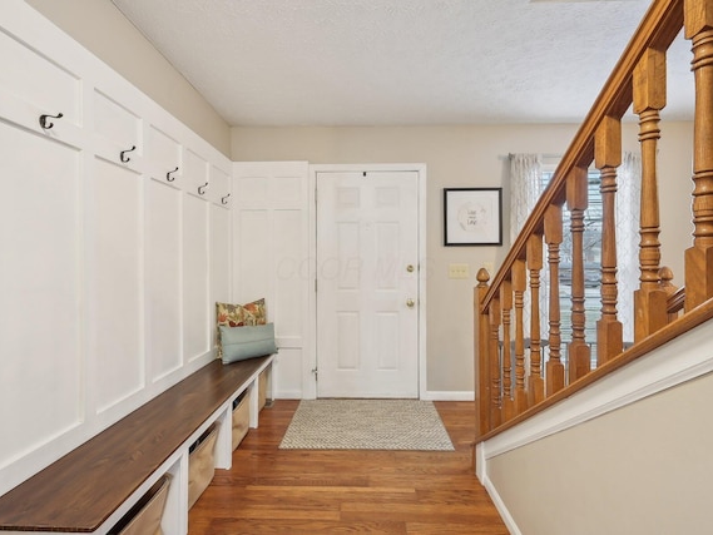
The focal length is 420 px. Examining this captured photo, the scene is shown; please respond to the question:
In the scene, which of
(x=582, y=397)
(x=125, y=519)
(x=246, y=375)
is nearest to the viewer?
(x=582, y=397)

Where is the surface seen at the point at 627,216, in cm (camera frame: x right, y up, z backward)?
(216, 41, -337)

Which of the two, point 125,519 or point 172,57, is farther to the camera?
point 172,57

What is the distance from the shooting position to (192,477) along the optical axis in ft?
6.56

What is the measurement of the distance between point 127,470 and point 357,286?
7.84ft

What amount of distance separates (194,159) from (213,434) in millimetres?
1710

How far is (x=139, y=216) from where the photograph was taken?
2.05m

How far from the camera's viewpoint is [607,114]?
1132mm

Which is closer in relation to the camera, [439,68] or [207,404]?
[207,404]

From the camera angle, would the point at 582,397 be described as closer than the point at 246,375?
Yes

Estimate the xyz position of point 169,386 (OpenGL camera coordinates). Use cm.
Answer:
(-106, -67, -238)

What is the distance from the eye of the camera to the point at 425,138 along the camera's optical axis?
3.61 metres

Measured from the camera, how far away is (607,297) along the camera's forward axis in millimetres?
1126

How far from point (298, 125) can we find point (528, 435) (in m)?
2.94

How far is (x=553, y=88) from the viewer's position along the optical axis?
2.88 metres

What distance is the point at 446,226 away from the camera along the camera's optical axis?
11.8 ft

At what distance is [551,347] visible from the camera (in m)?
1.44

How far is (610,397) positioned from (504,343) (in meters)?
0.88

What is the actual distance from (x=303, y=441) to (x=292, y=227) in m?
1.71

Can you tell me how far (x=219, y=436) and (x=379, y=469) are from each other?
92 cm

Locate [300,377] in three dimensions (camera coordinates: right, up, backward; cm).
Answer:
(-49, -95, -362)

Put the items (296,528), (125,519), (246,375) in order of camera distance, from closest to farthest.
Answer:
(125,519) → (296,528) → (246,375)

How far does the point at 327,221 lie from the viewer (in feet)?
11.9
